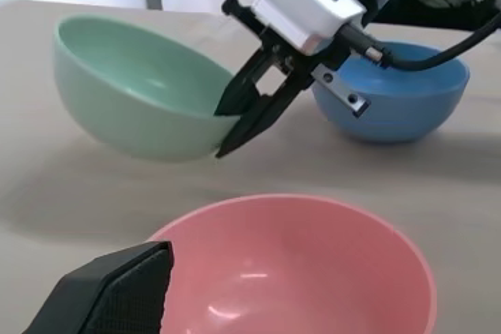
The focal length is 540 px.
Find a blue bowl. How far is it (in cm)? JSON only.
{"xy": [434, 93], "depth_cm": 41.7}
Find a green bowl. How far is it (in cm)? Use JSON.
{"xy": [149, 71], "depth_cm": 40.5}
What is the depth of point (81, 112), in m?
0.326
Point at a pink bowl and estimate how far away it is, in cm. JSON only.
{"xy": [301, 314], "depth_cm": 27.1}
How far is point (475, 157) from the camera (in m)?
0.424
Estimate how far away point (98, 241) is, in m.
0.325
